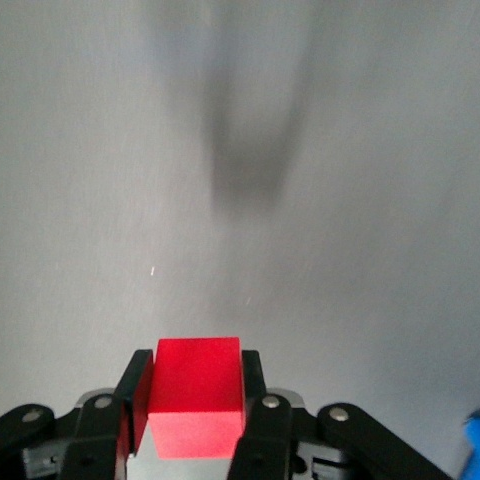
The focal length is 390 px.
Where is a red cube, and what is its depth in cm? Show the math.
Location: (196, 396)
Opposite edges: (195, 338), (197, 458)
Span in pixels = √((197 − 195)² + (458 − 338)²) = 120 px
Physical span ≈ 4.3 cm
Depth = focal length × physical span ÷ span in pixels = 390 × 4.3 ÷ 120 = 14.0 cm
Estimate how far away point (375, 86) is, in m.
0.200
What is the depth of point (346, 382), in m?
0.309
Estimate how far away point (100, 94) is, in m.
0.200
